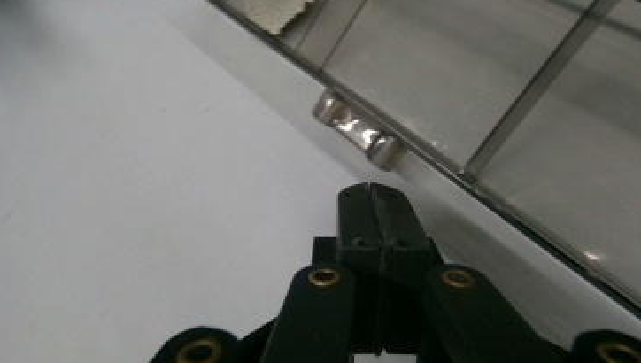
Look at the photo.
Distance (the spot at pixel x=193, y=82, the spot at pixel x=402, y=100) (mm):
93
larger camera distance the spot at pixel x=487, y=296 or the spot at pixel x=402, y=100:
spot at pixel x=402, y=100
depth to the spot at pixel x=91, y=333 (mm):
142
the spot at pixel x=496, y=137 camera range (mm):
119
the spot at pixel x=487, y=64 camera distance (mm):
128
the spot at pixel x=516, y=289 → the spot at pixel x=487, y=296 length (mm):
48
the spot at pixel x=193, y=82 depth value (mm):
171
